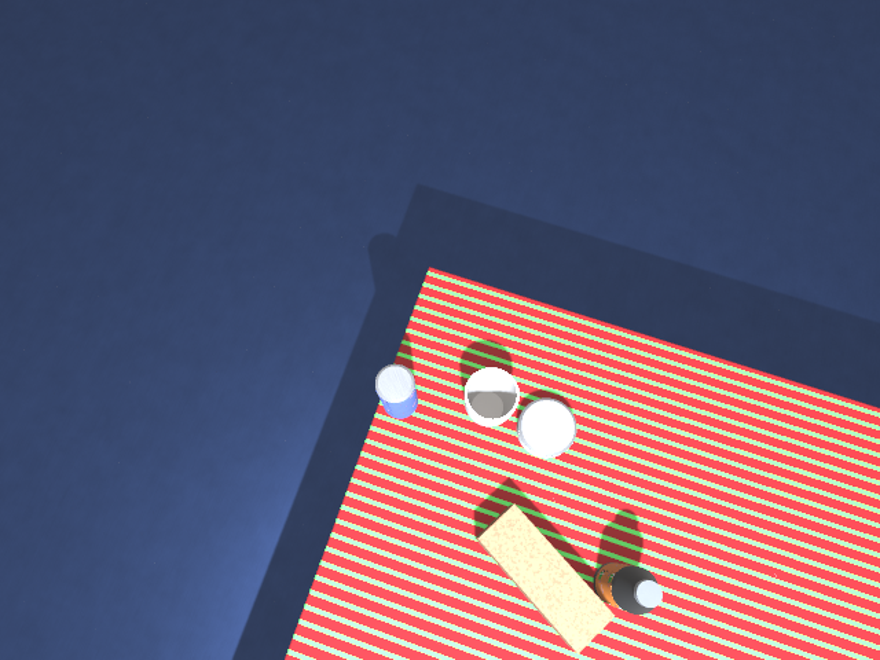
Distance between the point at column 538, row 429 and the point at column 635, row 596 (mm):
266mm
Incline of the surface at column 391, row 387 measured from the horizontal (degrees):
0°
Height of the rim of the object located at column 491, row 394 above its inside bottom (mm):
96mm
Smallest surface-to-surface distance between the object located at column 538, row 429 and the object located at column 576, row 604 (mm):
81mm
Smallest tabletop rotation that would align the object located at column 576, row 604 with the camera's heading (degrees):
42°
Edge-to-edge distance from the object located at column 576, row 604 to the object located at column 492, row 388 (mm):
109mm
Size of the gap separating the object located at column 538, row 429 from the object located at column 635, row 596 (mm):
162mm
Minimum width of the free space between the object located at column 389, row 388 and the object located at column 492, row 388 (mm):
67mm
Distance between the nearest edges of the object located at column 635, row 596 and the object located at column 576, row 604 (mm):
8mm
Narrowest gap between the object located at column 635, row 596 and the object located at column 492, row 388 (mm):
237mm
